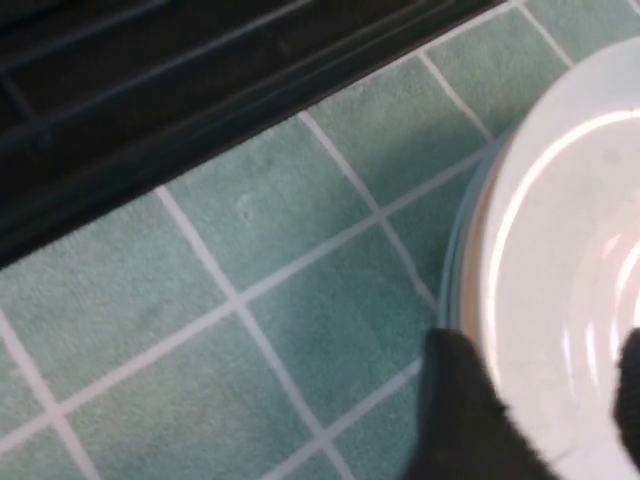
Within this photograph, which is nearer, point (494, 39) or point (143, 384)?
point (143, 384)

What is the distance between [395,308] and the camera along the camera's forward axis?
0.176 meters

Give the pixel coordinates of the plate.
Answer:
(570, 251)

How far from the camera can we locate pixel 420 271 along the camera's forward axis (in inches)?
7.15

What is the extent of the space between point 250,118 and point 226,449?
0.318ft

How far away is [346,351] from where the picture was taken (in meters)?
0.170

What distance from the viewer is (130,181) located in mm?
173

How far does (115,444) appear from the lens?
0.148 meters

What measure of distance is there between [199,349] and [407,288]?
6.3 cm

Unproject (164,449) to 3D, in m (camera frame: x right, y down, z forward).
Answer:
(-0.037, 0.050, 0.150)

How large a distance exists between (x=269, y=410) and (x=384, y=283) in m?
0.049

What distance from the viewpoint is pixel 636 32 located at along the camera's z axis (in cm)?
23.0

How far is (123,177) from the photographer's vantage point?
17.3cm

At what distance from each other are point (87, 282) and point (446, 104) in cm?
12.5

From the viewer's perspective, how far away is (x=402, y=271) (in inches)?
7.11

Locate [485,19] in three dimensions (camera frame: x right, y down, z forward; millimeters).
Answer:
(61, -81, 217)
